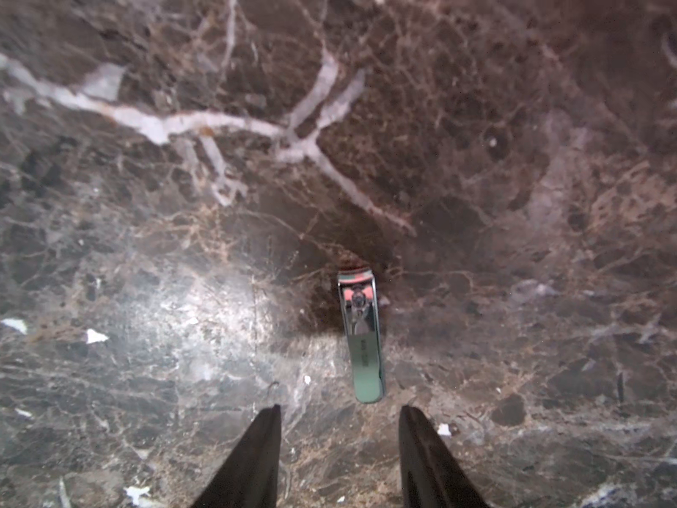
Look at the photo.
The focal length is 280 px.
The loose nail clipper at (362, 338) has a depth from the camera of 0.110 metres.
Pixel (614, 123) has a depth from the camera of 0.095 metres.
Pixel (72, 184) has a depth from the camera of 0.092 metres.
Pixel (369, 367) has a depth from the camera of 0.113 metres.
Pixel (650, 168) has a depth from the camera of 0.099 metres.
Pixel (367, 170) has a depth from the camera of 0.095 metres.
